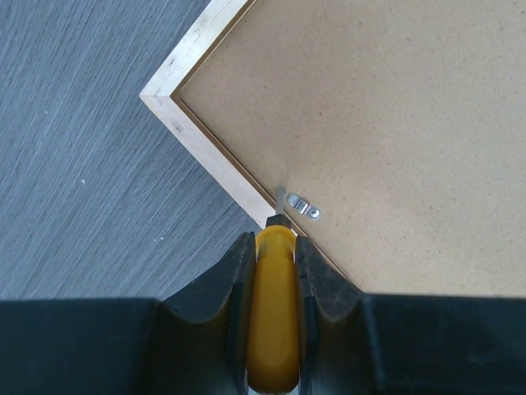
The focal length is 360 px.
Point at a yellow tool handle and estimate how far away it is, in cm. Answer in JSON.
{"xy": [273, 329], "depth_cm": 9.3}
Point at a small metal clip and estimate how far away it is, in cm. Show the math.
Location: (302, 206)
Opposite edges: (287, 197), (319, 216)
Size in pixels = √((319 − 287)² + (216 − 197)²) = 37 px
Physical size ≈ 2.3 cm
Distance = focal length × physical size / size in pixels = 360 × 2.3 / 37 = 22.4 cm
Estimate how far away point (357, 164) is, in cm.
20.5
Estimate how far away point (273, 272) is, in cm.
11.0
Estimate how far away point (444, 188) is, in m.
0.197
